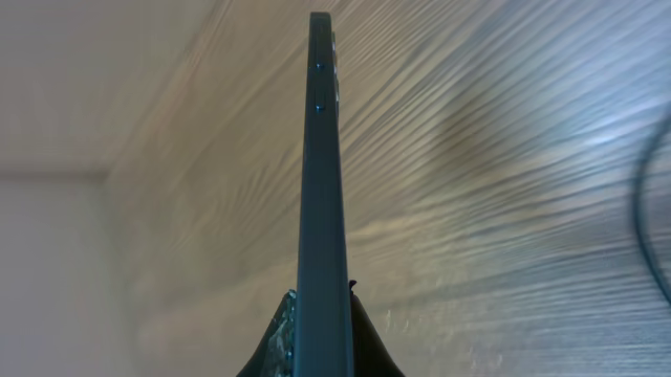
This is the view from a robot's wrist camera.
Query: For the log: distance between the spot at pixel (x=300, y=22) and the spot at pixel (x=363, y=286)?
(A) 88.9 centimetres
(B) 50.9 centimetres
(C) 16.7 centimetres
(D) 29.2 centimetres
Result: (D) 29.2 centimetres
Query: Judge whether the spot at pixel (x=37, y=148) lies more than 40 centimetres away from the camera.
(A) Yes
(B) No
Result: (A) Yes
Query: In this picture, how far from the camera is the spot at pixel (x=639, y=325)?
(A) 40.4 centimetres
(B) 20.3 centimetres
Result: (B) 20.3 centimetres
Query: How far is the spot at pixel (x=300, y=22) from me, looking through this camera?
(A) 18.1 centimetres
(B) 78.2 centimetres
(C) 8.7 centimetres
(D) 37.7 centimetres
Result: (D) 37.7 centimetres
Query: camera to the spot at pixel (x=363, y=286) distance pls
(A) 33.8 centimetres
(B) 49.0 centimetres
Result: (A) 33.8 centimetres
